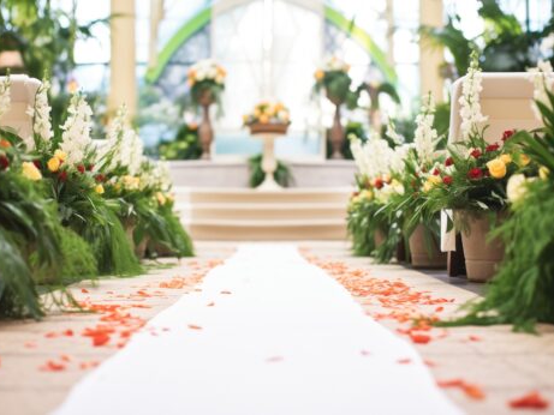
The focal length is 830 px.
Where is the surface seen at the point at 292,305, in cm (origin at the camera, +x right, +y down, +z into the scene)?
(6, 37, 311)

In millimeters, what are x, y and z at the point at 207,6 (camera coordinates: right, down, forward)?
(-1350, -3899, 16035)

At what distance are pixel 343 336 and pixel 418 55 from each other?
1327 cm

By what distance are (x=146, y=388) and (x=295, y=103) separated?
38.1 feet

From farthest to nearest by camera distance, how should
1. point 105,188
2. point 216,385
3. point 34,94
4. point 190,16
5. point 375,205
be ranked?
point 190,16 → point 375,205 → point 105,188 → point 34,94 → point 216,385

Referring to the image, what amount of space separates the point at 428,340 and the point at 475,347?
0.13 metres

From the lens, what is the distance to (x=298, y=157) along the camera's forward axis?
41.8 feet

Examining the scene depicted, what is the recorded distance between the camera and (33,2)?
26.1ft

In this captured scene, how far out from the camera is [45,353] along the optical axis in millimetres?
2018

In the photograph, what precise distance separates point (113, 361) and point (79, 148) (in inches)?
80.0

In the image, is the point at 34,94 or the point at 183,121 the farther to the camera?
the point at 183,121

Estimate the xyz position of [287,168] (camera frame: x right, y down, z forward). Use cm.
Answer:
(16, -57, 1215)

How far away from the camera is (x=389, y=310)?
288 centimetres

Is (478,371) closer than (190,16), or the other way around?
(478,371)

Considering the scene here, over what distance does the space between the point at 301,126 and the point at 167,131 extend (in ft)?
8.95

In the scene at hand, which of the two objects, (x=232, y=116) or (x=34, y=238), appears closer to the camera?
(x=34, y=238)

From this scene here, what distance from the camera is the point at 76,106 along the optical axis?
12.4ft

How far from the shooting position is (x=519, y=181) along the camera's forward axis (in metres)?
2.60

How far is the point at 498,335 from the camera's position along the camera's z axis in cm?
227

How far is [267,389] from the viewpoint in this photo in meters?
1.66

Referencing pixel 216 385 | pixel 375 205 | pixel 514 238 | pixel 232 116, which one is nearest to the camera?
pixel 216 385

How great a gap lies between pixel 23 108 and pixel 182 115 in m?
9.71

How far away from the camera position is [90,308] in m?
2.77
